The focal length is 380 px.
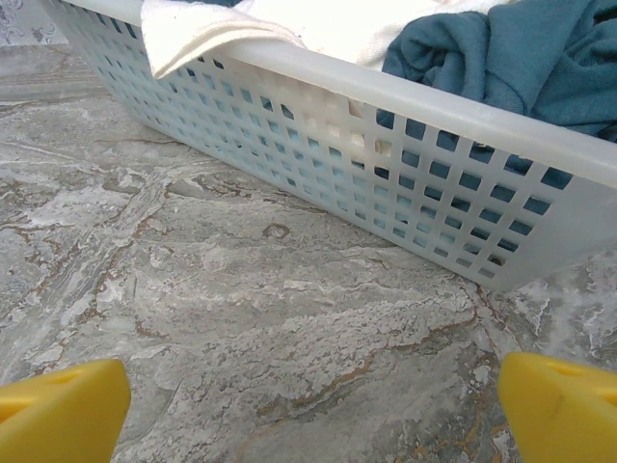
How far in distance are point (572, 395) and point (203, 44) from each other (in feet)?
0.428

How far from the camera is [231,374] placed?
0.156 m

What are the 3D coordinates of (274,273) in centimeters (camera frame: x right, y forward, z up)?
(-1.8, 18.9, -2.1)

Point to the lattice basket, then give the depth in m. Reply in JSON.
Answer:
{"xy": [289, 144], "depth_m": 0.168}

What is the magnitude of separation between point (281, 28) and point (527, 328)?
0.533 feet

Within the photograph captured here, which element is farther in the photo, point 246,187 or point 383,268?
point 246,187

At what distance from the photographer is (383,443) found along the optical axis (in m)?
0.140

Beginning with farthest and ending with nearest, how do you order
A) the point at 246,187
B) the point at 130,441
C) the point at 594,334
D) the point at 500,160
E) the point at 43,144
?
the point at 43,144, the point at 246,187, the point at 594,334, the point at 130,441, the point at 500,160

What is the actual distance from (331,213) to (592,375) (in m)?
0.147

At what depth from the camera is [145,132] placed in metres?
0.267

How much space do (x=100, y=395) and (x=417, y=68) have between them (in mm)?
155

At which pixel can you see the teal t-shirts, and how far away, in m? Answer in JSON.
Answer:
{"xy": [501, 58], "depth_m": 0.125}

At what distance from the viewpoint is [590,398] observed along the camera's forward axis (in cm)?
6.7

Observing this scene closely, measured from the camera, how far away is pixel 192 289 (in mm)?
183

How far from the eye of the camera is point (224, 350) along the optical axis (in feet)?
0.534

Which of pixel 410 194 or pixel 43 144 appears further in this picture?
pixel 43 144

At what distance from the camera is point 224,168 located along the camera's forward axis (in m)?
0.242

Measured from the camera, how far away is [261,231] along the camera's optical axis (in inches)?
8.17

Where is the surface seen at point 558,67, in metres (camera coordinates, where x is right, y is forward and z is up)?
(0.087, 0.130, 0.057)
